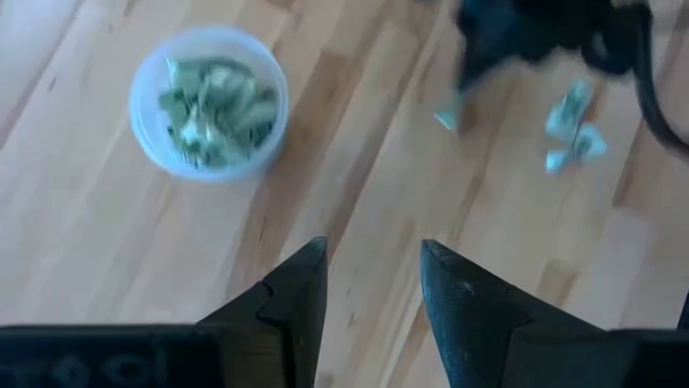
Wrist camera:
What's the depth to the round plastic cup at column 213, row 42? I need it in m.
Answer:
0.241 m
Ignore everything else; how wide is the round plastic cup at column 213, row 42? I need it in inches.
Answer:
4.3 in
